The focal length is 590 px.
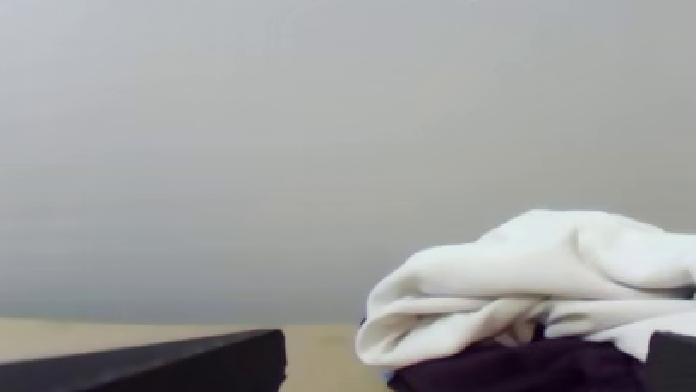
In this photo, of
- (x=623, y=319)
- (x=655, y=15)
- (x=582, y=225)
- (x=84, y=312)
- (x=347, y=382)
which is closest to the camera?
(x=623, y=319)

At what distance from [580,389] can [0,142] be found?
0.644m

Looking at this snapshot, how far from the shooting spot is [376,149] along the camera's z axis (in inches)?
23.70

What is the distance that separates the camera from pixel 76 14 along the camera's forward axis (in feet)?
1.908

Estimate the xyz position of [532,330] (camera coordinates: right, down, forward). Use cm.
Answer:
(10.2, 7.7, 31.5)

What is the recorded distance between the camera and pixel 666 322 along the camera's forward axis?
243 mm

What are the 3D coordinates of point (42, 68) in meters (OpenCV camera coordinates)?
(-0.352, -0.140, 0.591)

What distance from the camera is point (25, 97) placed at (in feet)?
1.956

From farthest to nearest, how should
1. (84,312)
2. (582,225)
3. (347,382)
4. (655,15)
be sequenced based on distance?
(84,312), (655,15), (347,382), (582,225)

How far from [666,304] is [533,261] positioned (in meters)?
0.074

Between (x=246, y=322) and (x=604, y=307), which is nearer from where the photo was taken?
(x=604, y=307)

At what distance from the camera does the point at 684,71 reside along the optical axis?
0.583 m

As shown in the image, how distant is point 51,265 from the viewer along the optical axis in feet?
2.050

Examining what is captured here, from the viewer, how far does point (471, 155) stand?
0.602m

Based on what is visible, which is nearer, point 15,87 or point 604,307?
point 604,307

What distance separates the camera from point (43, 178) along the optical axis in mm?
610

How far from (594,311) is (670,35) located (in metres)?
0.455

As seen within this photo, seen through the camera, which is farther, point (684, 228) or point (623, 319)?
point (684, 228)

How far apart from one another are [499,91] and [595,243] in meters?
0.334

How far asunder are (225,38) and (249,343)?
0.533m

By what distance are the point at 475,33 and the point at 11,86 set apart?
1.728 ft

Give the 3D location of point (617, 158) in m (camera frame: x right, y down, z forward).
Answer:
(0.295, -0.042, 0.601)

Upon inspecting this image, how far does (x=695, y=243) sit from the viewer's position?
24.5cm
